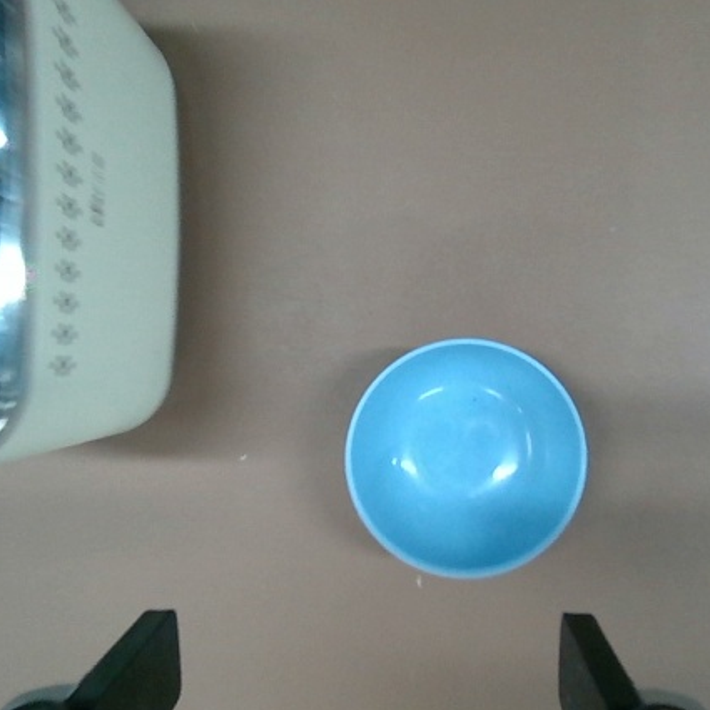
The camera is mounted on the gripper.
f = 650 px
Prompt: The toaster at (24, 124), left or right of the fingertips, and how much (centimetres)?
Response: Should be 13.2 centimetres to the left.

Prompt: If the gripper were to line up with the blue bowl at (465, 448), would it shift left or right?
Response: Should be right.

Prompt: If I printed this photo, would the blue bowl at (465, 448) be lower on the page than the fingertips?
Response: No.

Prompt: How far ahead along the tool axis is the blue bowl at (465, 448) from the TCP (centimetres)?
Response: Roughly 23.6 centimetres ahead of the tips.

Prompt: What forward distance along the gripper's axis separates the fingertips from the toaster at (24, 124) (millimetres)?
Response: I'd say 86 millimetres.

